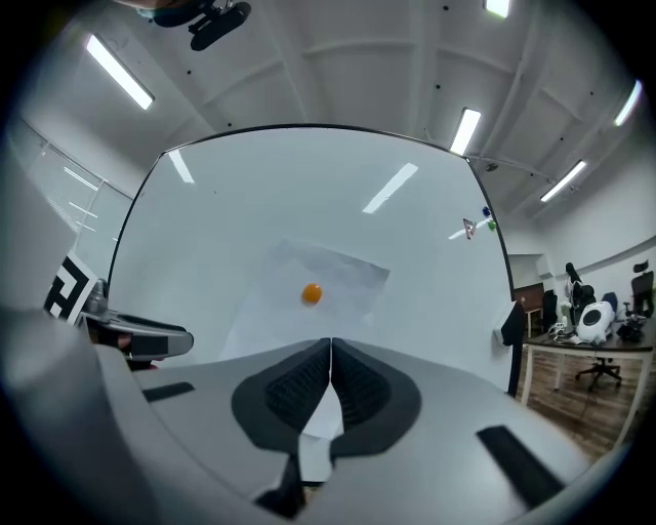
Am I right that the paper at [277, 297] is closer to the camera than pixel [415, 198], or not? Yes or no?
Yes
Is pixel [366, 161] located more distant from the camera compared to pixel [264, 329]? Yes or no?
Yes
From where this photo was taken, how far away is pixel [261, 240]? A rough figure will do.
Roughly 28 cm
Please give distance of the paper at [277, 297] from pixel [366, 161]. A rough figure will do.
Roughly 38 cm
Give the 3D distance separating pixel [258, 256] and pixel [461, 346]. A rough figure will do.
Roughly 44 cm
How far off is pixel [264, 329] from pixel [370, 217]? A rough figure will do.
Roughly 29 cm
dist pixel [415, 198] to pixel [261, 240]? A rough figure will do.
Roughly 36 cm
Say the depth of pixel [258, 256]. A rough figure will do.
Roughly 27 cm
